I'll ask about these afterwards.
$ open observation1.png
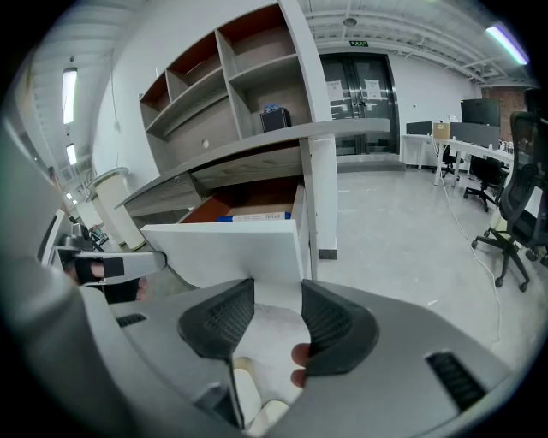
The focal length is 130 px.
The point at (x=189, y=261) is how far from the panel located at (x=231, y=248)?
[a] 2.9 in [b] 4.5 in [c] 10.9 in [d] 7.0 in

a

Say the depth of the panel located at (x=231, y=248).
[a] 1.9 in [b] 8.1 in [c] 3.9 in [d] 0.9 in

c

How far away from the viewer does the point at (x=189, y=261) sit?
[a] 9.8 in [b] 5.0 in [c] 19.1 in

b

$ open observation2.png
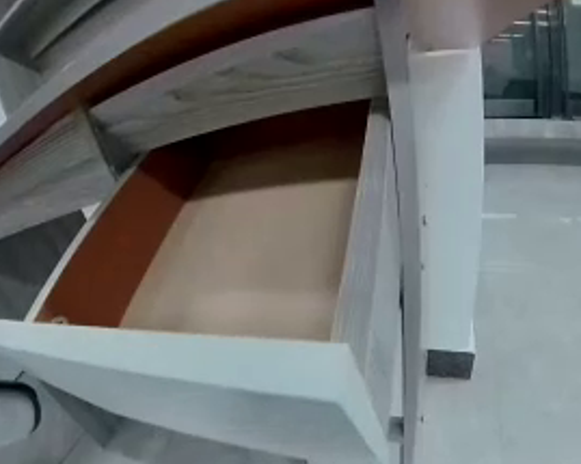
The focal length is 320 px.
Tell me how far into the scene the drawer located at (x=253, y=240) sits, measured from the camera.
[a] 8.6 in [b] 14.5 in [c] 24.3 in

a

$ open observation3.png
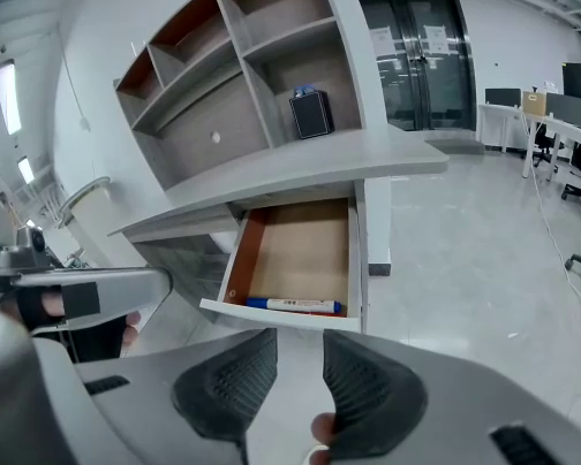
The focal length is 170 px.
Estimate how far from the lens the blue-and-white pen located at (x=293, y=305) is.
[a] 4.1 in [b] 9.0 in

b

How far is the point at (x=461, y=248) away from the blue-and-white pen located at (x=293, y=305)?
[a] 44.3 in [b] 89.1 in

a

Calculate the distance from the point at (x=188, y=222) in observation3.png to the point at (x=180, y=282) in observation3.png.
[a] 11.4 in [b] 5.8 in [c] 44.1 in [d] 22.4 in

d

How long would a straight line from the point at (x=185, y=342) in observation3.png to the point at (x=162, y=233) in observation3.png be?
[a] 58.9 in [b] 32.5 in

b

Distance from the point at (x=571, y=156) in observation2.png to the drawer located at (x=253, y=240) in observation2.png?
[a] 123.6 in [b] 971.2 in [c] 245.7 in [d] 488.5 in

a

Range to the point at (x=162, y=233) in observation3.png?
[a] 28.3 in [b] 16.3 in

b

